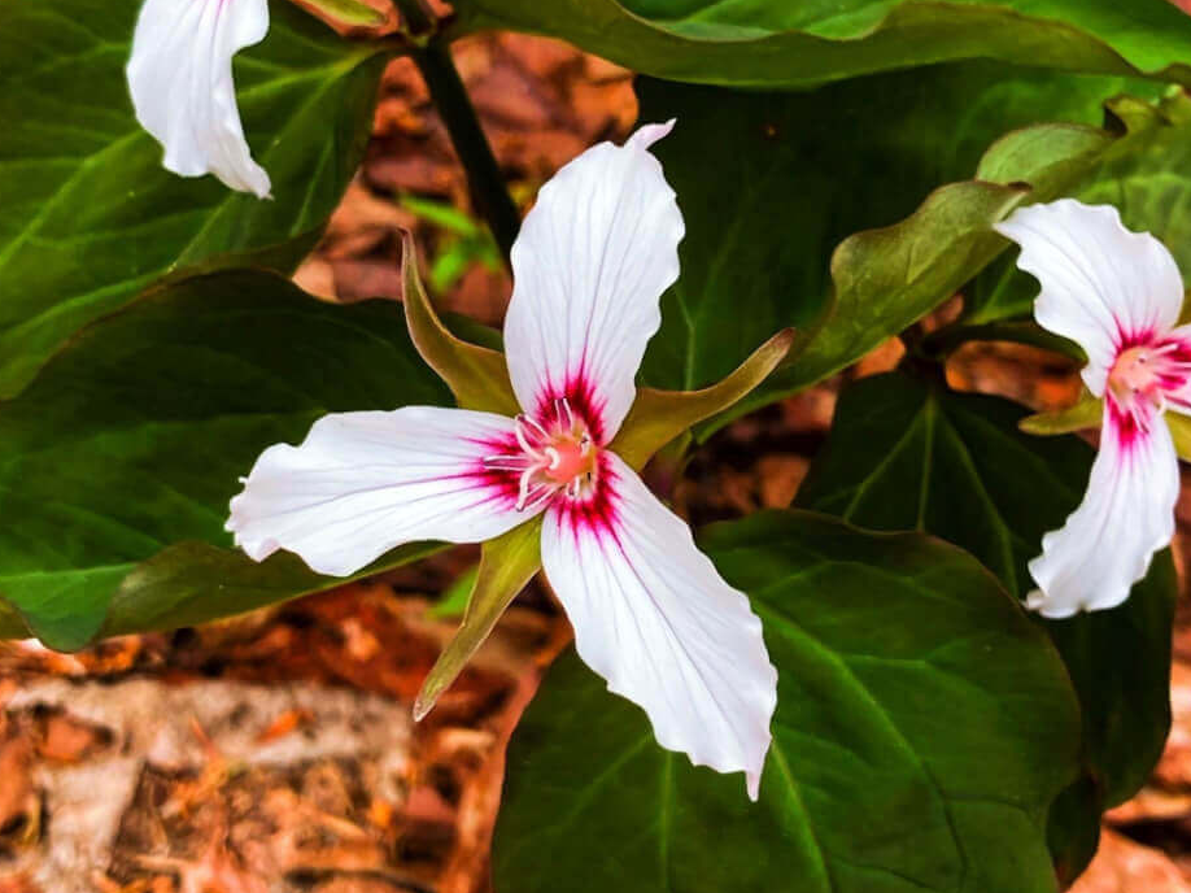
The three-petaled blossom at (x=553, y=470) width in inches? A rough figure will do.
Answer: Close to 4 inches.
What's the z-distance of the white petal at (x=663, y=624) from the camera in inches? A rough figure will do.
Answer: It's 12 inches away.
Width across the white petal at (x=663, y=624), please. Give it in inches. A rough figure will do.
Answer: The white petal at (x=663, y=624): about 1 inch.
